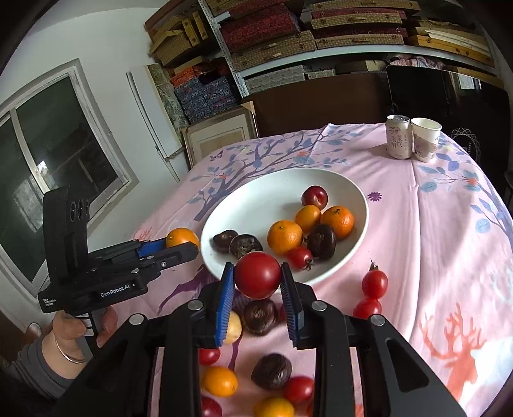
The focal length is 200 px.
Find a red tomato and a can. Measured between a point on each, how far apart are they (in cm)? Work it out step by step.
Red tomato: at (257, 272), depth: about 11.2 cm
Can: at (399, 144), depth: about 31.9 cm
Gap across the image: about 35.8 cm
Depth gap = 31.9 - 11.2 = 20.7 cm
Total distance = sqrt(gap across the image^2 + depth gap^2) = sqrt(35.8^2 + 20.7^2) = 41.4 cm
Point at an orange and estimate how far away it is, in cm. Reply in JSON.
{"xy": [339, 217], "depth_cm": 23.2}
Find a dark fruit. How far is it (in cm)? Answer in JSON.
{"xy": [273, 370], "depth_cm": 14.0}
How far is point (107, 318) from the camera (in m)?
0.142
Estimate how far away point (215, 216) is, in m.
0.349
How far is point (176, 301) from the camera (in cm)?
27.2
